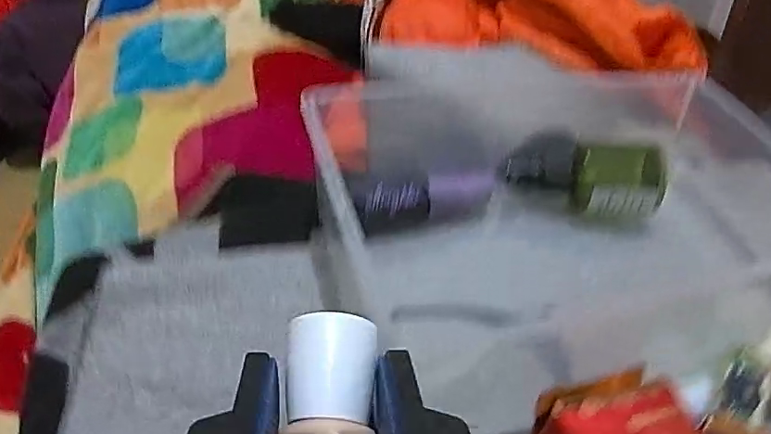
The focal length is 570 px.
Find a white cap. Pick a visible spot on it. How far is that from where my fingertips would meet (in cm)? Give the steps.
Where the fingertips would meet: at (329, 374), depth ≈ 13.1 cm
White cap: at (332, 349), depth ≈ 11.8 cm
Forward = object depth − fingertip depth = 11.8 − 13.1 = -1.3 cm
Right of the fingertips ≈ 0.1 cm
Down from the fingertips ≈ -0.9 cm
Straight-line distance = √(forward² + right² + down²) = √((-1.3)² + 0.1² + (-0.9)²) = 1.6 cm
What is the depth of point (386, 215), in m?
0.291
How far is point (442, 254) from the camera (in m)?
0.291
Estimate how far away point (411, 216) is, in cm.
29.5
